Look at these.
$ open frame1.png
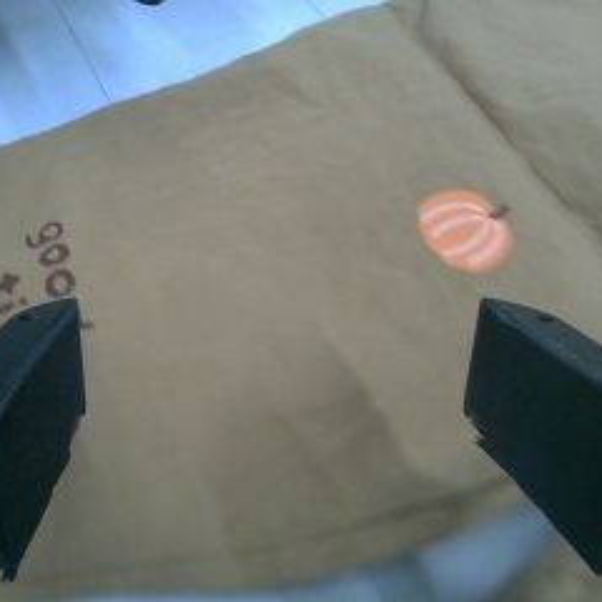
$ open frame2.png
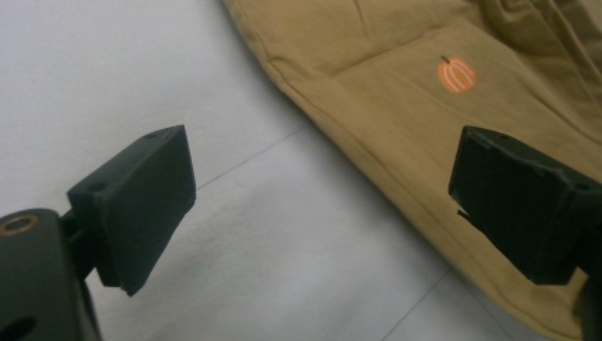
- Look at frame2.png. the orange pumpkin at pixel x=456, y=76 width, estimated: 2.4 cm
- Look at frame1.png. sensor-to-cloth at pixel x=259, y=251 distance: 16.5 cm
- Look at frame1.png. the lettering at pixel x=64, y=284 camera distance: 16.3 cm
